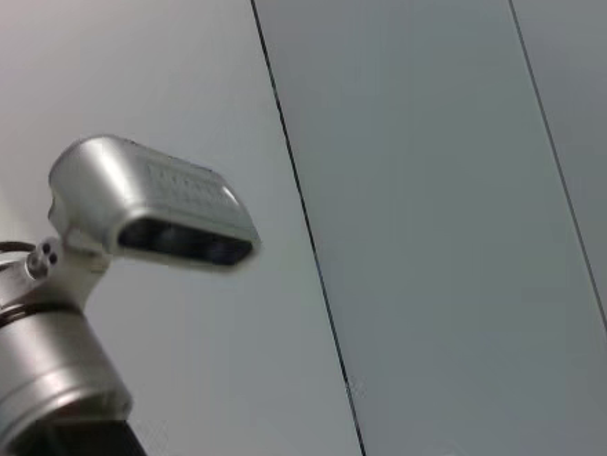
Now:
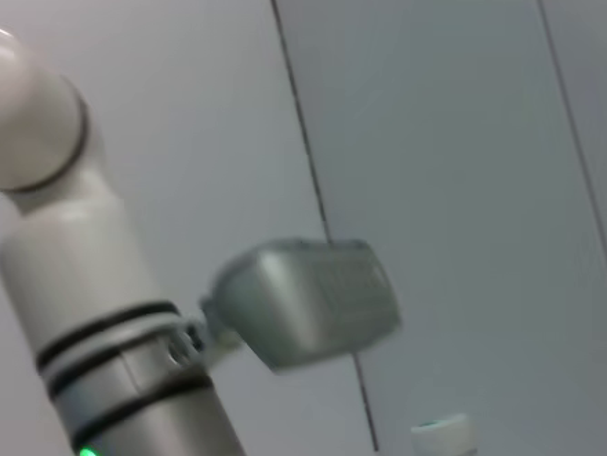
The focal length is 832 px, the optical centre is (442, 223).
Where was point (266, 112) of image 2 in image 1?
[258, 155]
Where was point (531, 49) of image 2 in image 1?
[517, 92]
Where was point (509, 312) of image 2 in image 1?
[500, 350]
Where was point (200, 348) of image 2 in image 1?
moved
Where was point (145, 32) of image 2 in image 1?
[139, 79]
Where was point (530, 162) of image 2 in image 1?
[518, 202]
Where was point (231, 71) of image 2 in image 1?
[223, 115]
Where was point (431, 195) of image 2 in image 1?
[421, 235]
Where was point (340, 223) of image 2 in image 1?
[332, 263]
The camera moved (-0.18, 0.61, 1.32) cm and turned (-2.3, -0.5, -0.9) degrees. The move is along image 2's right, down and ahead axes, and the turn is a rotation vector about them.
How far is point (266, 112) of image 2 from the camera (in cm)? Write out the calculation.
In image 1: (258, 155)
Lens distortion: small
Corrected for the turn = (258, 155) rotated by (2.3, 0.5, 0.9) degrees = (266, 119)
Disparity in y = 119 - 112 = 7 px, too small to triangulate
Estimated depth ≈ 102.3 cm
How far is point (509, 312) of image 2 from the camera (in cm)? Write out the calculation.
In image 1: (500, 350)
Lens distortion: small
Corrected for the turn = (500, 350) rotated by (2.3, 0.5, 0.9) degrees = (505, 317)
Disparity in y = 317 - 312 = 5 px, too small to triangulate
Estimated depth ≈ 79.6 cm
